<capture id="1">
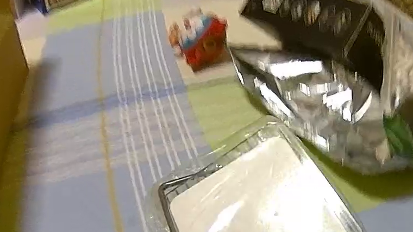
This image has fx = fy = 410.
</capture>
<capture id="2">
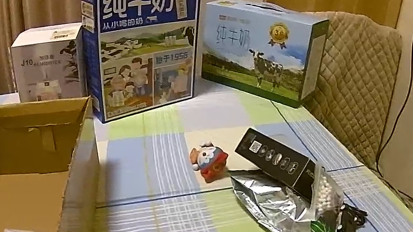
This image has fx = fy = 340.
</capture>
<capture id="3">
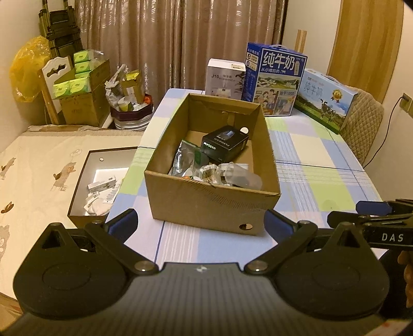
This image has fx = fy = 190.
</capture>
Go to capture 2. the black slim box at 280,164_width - 4.8 cm
